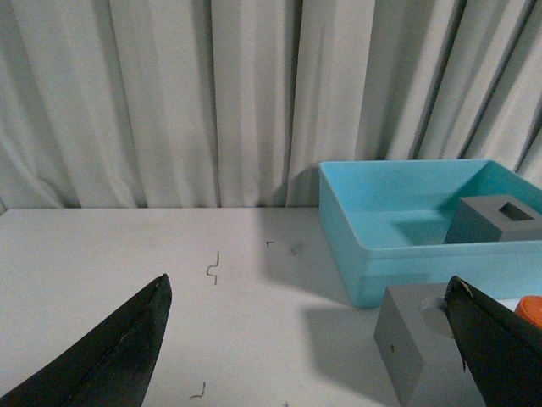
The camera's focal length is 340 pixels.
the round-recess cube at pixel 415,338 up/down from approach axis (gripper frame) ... Down by 0.176 metres
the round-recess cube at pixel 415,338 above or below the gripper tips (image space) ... Below
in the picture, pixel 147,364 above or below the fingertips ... Below
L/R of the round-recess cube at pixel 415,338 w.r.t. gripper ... Right
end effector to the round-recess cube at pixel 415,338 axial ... 0.120 metres
